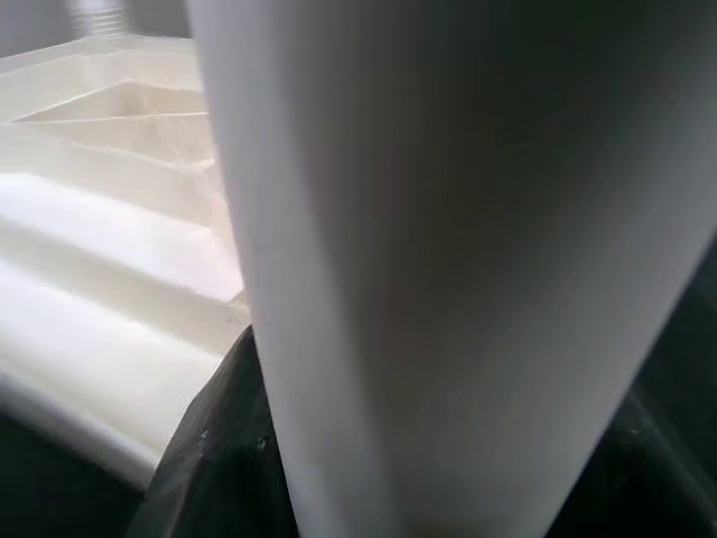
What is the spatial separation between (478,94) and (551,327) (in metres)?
0.030

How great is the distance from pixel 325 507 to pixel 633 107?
0.195 feet

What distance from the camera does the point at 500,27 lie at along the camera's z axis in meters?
0.039

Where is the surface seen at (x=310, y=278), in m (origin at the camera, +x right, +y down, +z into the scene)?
(-0.006, 0.002, 0.056)

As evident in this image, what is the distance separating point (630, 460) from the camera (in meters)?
0.058

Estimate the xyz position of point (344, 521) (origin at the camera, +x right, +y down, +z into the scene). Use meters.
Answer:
(-0.002, 0.034, 0.060)

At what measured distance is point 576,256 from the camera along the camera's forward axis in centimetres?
5.1

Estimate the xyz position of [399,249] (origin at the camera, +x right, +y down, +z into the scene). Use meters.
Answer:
(0.005, -0.002, 0.050)

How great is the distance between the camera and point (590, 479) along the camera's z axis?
0.060m

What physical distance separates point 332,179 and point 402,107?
0.011 m

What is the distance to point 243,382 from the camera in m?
0.063

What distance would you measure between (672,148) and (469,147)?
0.85 inches

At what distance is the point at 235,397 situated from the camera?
0.062 meters

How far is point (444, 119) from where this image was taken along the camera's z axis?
4.4cm

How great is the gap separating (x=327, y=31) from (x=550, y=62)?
21 mm

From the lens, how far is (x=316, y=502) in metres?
0.061

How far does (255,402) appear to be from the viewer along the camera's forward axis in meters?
0.061
